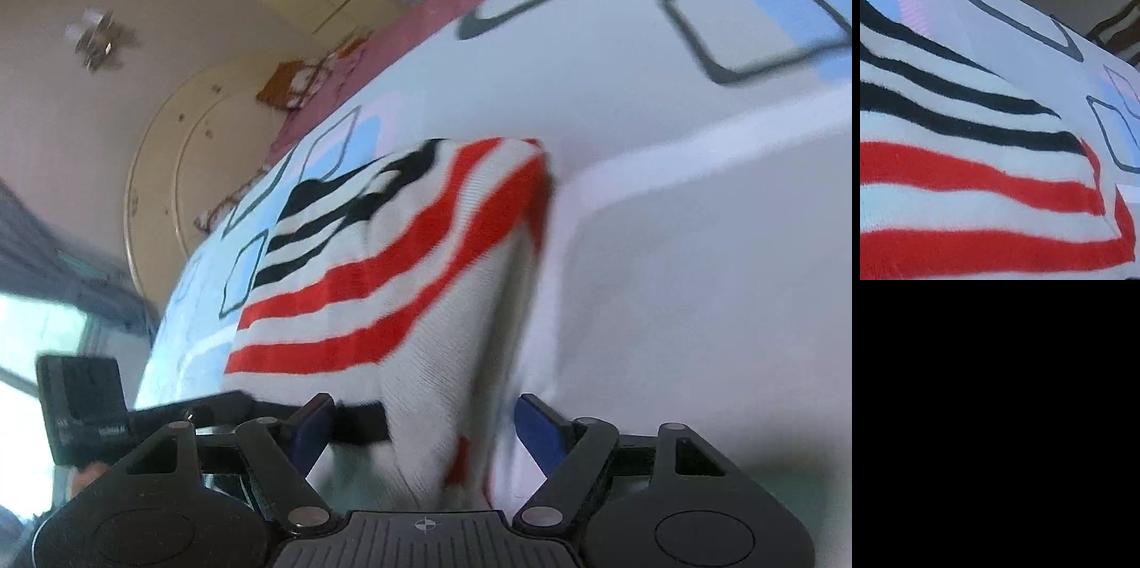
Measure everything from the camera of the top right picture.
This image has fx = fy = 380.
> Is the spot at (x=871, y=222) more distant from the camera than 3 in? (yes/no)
Yes.
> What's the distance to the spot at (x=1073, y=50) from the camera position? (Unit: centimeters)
55.0 cm.
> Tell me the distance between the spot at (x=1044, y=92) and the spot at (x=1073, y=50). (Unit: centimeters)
20.3 cm.
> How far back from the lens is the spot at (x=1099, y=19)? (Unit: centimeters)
248.7 cm.
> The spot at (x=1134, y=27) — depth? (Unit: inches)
88.8 in.
